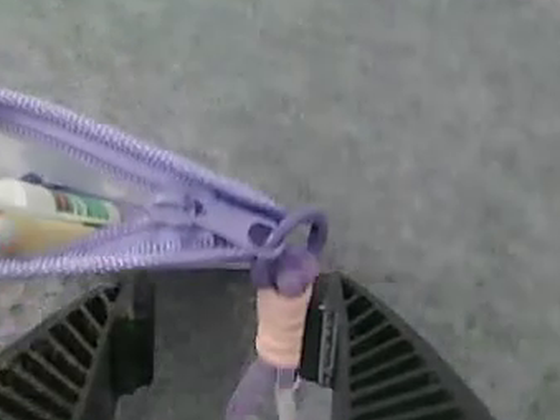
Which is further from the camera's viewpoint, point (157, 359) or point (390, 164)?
point (390, 164)

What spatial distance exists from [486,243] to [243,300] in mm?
121

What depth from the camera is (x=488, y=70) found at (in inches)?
17.32

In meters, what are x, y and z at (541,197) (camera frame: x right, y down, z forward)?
(0.131, -0.007, 0.390)

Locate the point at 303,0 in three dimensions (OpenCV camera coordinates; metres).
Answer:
(0.015, -0.133, 0.470)

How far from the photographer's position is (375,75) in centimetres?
43.5

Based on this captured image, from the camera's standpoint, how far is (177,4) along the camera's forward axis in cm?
46.4

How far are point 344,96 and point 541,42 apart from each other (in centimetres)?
12.8

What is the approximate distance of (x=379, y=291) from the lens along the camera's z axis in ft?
1.17

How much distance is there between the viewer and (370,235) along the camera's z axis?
1.225ft

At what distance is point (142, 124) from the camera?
40.7cm

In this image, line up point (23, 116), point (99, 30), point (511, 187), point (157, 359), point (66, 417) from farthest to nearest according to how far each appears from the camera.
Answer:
point (99, 30) → point (511, 187) → point (157, 359) → point (23, 116) → point (66, 417)

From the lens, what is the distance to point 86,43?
44.1cm

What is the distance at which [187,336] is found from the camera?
1.111ft

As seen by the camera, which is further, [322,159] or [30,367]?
[322,159]

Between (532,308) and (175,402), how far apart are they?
0.17 metres

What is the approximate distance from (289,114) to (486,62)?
0.404ft

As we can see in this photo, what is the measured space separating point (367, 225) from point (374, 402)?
0.28 m

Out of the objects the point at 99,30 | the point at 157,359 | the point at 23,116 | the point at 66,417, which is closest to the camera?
the point at 66,417

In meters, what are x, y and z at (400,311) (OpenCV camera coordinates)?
(0.054, 0.046, 0.351)

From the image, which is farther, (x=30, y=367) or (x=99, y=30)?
(x=99, y=30)

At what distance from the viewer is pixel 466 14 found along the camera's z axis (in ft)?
1.53

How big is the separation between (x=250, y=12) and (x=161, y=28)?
0.06 m
